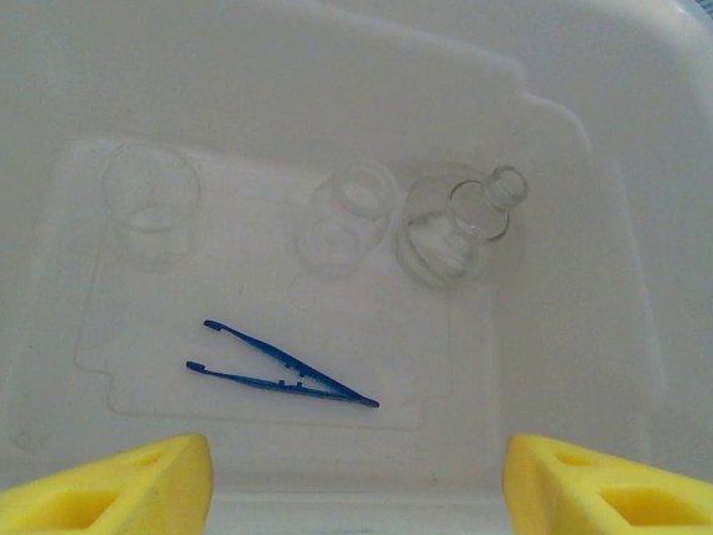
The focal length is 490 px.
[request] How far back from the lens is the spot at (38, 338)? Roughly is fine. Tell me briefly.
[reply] 245 millimetres from the camera.
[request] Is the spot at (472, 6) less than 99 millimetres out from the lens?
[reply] no
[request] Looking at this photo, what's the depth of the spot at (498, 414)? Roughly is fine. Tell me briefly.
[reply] Depth: 305 millimetres.
